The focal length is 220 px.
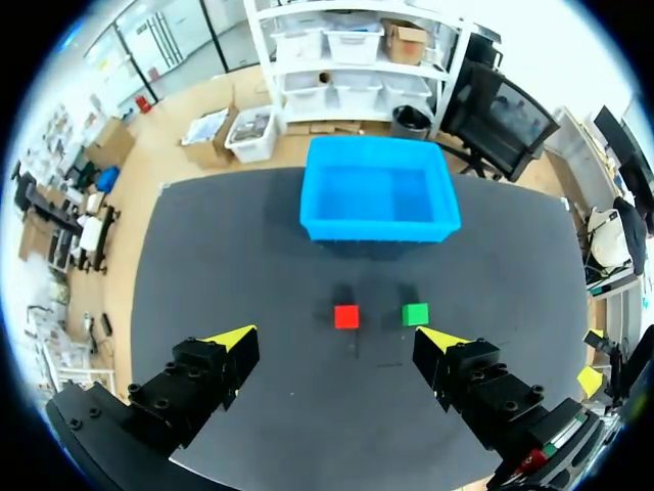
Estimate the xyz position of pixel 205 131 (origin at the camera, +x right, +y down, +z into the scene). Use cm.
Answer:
(-89.6, -81.6, 112.0)

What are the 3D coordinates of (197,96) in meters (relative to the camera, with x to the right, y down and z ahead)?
(-1.646, -1.826, 1.673)

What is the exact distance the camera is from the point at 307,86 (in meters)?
1.081

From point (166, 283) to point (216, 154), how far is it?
4.142ft

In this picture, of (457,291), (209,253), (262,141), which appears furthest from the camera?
(262,141)

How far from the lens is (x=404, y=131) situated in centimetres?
110.8

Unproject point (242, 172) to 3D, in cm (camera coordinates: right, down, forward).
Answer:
(-19.5, -16.3, 40.1)

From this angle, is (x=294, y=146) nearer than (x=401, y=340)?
No

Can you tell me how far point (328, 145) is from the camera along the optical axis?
342 mm

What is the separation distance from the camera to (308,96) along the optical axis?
1.121 metres

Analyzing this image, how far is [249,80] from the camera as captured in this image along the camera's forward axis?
1.820m

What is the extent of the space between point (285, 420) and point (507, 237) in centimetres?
52.6

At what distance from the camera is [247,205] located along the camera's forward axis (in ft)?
1.218

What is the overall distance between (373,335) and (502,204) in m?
0.392

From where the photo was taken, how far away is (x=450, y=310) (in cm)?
30.2

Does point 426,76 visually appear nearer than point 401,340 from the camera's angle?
No

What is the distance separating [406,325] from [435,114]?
1634 millimetres

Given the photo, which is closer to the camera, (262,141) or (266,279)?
(266,279)

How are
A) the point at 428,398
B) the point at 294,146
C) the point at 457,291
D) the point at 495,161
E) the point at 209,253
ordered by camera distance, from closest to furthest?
1. the point at 428,398
2. the point at 457,291
3. the point at 209,253
4. the point at 495,161
5. the point at 294,146

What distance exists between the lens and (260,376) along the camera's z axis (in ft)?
0.902

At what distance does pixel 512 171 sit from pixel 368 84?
1021 mm

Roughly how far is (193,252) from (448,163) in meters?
1.545

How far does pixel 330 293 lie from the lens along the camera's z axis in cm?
31.8
